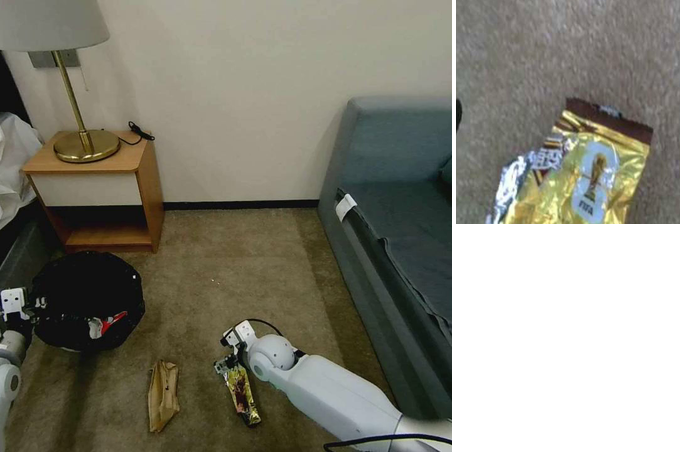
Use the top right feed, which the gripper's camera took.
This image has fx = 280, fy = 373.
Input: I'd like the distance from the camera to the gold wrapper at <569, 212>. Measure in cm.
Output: Roughly 15.6 centimeters
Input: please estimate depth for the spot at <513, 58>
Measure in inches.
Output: Roughly 7.4 inches
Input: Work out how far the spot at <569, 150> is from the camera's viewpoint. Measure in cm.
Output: Roughly 16.2 centimeters
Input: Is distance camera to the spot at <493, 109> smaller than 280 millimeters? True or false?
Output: True
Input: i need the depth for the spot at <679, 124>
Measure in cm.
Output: Roughly 19.0 centimeters
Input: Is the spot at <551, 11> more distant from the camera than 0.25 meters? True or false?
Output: False
